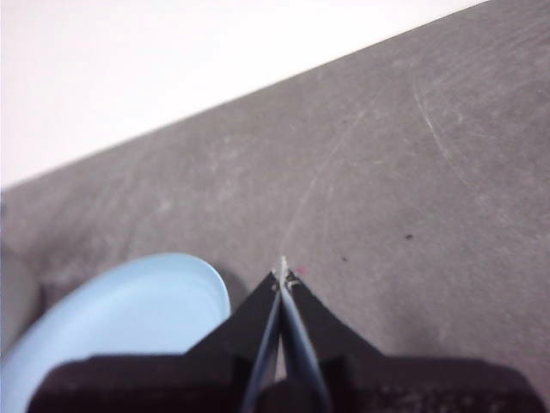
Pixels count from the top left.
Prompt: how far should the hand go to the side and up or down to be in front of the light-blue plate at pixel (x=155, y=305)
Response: Left: 106 mm; down: 125 mm.

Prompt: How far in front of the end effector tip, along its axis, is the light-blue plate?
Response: 160 mm.

